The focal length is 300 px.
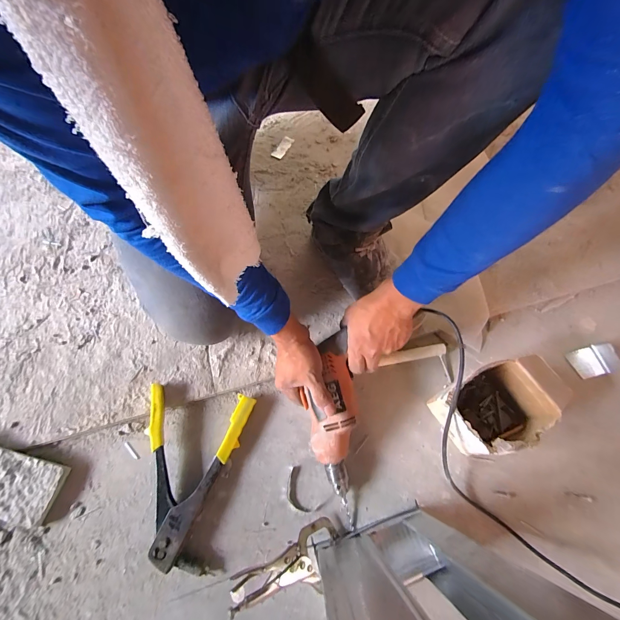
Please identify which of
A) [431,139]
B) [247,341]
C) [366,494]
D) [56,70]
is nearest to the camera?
[56,70]

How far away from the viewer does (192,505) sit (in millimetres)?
432

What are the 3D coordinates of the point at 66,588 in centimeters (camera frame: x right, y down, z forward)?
(-32.8, 37.6, 40.9)

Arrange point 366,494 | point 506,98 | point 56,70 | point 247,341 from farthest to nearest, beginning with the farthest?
point 247,341 → point 366,494 → point 506,98 → point 56,70

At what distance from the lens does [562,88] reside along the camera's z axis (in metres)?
0.188

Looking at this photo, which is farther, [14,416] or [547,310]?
[547,310]

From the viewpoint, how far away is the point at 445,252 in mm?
318

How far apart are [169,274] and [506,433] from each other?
553 millimetres

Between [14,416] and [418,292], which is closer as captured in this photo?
[418,292]

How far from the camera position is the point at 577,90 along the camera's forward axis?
0.182 m

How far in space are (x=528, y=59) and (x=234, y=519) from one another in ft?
1.981

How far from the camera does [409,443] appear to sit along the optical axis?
0.499 metres

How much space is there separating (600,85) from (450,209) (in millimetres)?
155

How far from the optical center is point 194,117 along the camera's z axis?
177 mm

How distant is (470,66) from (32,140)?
12.34 inches

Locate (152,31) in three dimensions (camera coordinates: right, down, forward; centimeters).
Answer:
(-7.1, -12.6, 13.7)

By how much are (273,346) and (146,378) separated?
22.0cm

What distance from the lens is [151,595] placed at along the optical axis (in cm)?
41.0

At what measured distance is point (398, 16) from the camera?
0.227 m

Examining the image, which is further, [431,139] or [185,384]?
[185,384]

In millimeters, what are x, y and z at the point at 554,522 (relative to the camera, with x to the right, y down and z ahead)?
(374, 325, 463)

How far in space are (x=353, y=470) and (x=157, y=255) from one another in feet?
1.394

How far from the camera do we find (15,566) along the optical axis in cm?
41.4
